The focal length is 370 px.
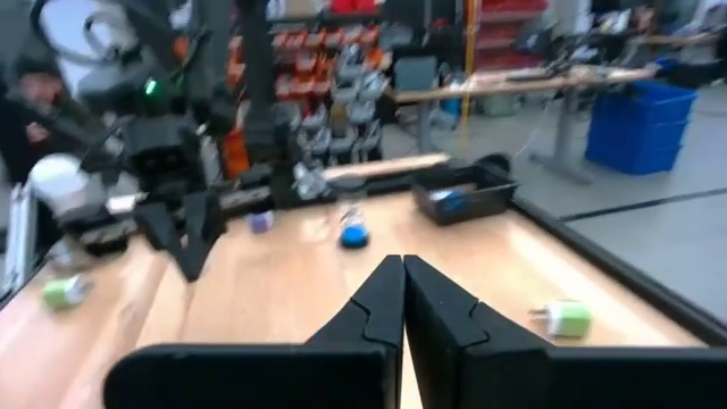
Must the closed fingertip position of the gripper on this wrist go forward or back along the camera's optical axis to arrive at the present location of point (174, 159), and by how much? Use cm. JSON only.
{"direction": "forward", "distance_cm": 22.6}

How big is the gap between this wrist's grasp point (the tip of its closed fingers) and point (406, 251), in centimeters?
41.3

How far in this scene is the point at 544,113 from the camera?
4388 millimetres

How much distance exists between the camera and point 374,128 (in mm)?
2295

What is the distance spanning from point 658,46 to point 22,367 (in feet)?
21.34

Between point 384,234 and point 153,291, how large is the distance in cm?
32.0

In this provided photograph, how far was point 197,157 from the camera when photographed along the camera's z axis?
1.146 feet

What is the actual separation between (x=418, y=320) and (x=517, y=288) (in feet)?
1.29

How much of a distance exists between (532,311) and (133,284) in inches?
19.37

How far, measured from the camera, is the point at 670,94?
2638mm

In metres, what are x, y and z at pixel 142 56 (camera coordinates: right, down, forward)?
(-0.221, -0.149, 0.363)

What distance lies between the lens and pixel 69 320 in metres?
0.42

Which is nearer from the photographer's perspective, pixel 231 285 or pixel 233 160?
pixel 231 285

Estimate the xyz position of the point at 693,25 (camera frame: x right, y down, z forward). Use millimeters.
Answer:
(4255, -2342, 4748)

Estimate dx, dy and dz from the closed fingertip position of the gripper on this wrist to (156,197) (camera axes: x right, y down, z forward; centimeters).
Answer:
(-20.3, -2.7, 22.9)

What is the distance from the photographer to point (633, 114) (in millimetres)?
2656

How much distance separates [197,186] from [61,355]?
23.0 cm

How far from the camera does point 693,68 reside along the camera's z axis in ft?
15.38

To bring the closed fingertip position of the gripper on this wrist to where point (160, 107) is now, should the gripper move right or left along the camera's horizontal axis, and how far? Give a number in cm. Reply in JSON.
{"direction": "left", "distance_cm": 21.0}

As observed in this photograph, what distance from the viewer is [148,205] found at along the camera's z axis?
334mm

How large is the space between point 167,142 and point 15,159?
1.239 ft

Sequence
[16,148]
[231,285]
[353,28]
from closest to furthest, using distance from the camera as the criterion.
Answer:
[231,285]
[16,148]
[353,28]

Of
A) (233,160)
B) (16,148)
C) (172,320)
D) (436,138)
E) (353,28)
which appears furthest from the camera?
(436,138)

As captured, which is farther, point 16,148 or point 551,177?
point 551,177

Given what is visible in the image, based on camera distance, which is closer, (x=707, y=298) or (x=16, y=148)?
(x=16, y=148)

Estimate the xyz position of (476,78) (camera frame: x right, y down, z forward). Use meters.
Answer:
(0.746, -0.851, 2.456)

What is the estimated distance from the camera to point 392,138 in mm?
3766
